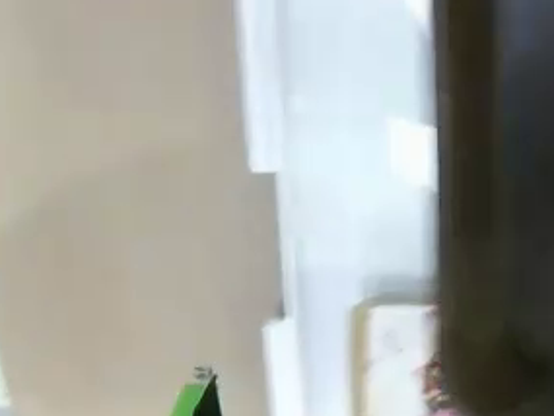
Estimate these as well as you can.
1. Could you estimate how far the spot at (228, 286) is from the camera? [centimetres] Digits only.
47.8
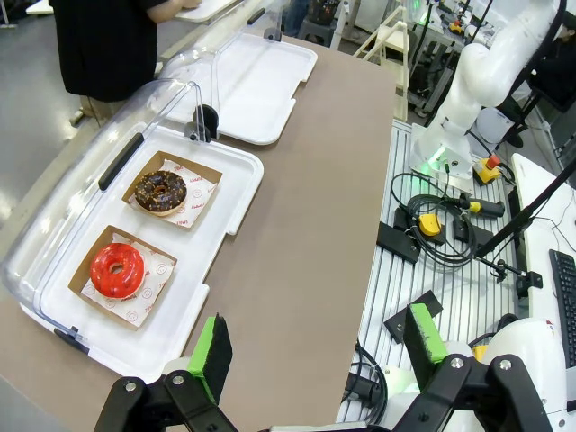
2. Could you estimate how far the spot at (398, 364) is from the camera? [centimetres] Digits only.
62.6
